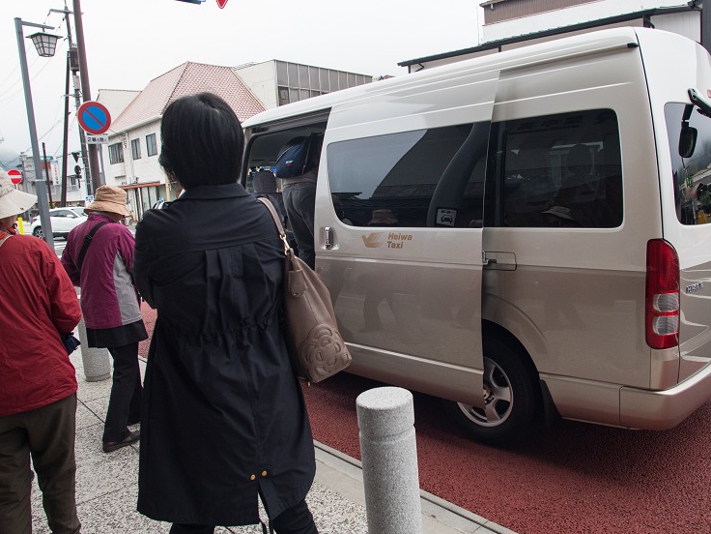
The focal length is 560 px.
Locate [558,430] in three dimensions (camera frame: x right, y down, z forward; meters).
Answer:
(1.38, 1.10, 3.69)

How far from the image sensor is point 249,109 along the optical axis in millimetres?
31646

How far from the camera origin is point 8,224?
8.22 ft

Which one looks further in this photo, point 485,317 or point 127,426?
point 127,426

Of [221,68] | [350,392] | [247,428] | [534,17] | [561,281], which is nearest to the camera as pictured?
[247,428]

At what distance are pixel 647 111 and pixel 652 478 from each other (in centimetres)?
201

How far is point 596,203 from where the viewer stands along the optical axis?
9.11 ft

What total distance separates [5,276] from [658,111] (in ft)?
9.86

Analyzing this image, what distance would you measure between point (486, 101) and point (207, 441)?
2312mm

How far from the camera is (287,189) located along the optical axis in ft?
15.5

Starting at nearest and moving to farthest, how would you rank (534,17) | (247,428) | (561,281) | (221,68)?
(247,428) < (561,281) < (534,17) < (221,68)

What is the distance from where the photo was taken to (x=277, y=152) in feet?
19.8

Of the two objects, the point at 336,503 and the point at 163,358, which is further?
the point at 336,503

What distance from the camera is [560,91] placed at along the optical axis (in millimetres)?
2868

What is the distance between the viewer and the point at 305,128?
4700 millimetres

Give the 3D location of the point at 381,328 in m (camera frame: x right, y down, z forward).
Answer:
(0.18, 0.42, 3.84)

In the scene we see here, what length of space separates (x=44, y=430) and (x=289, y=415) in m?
1.25

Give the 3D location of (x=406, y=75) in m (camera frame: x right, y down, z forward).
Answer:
(0.34, -1.26, 3.64)

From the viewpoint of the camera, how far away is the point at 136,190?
3561cm

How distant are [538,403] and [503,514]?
70cm

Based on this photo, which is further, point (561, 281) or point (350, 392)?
point (350, 392)

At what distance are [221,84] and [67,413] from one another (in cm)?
3161

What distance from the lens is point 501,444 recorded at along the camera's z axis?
11.4 ft
